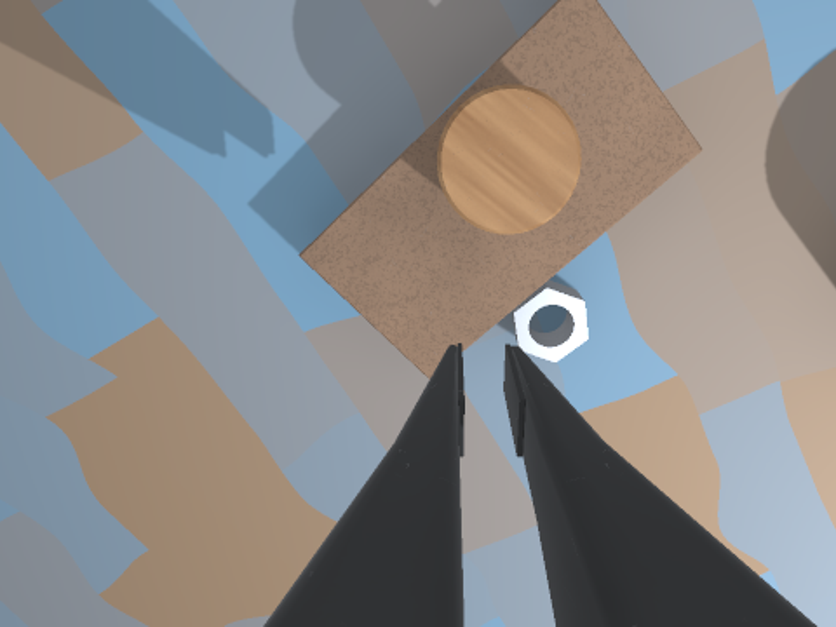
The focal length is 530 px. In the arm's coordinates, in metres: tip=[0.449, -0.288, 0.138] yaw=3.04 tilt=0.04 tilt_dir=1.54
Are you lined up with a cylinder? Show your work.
Cylinder: at (509, 159)
Spot straight below the gripper: (474, 302)
Error right in the image ≈ 0.009 m
Error up in the image ≈ 0.060 m
Image right, in the arm's axes = (cos(yaw), sin(yaw)) = (cos(3.04), sin(3.04)) = (-0.995, 0.101)
Image up, in the arm's axes = (-sin(yaw), cos(yaw)) = (-0.101, -0.995)
Move = error right × image right + error up × image up = 0.009 × (-0.995, 0.101) + 0.060 × (-0.101, -0.995) = (-0.015, -0.059) m
Goal = tip + move = (0.449, -0.288) + (-0.015, -0.059) = (0.434, -0.347) m
Length of the move = √((-0.015)² + (-0.059)²) = 0.061 m
Lined up (within 0.02 m)? 0.061 ≥ 0.02, so no
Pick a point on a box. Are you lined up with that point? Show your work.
Box: at (469, 269)
Spot straight below the gripper: (474, 302)
Error right in the image ≈ -0.002 m
Error up in the image ≈ 0.014 m
Image right, in the arm's axes = (cos(yaw), sin(yaw)) = (cos(3.04), sin(3.04)) = (-0.995, 0.101)
Image up, in the arm's axes = (-sin(yaw), cos(yaw)) = (-0.101, -0.995)
Move = error right × image right + error up × image up = -0.002 × (-0.995, 0.101) + 0.014 × (-0.101, -0.995) = (0.001, -0.014) m
Goal = tip + move = (0.449, -0.288) + (0.001, -0.014) = (0.450, -0.302) m
Length of the move = √(0.001² + (-0.014)²) = 0.014 m
Lined up (within 0.02 m)? 0.014 < 0.02, so yes
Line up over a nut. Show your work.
Nut: at (558, 337)
Spot straight below the gripper: (474, 302)
Error right in the image ≈ 0.042 m
Error up in the image ≈ -0.023 m
Image right, in the arm's axes = (cos(yaw), sin(yaw)) = (cos(3.04), sin(3.04)) = (-0.995, 0.101)
Image up, in the arm's axes = (-sin(yaw), cos(yaw)) = (-0.101, -0.995)
Move = error right × image right + error up × image up = 0.042 × (-0.995, 0.101) + (-0.023) × (-0.101, -0.995) = (-0.039, 0.027) m
Goal = tip + move = (0.449, -0.288) + (-0.039, 0.027) = (0.410, -0.261) m
Length of the move = √((-0.039)² + 0.027²) = 0.047 m
Lined up before moving (within 0.02 m)? 0.047 ≥ 0.02, so no
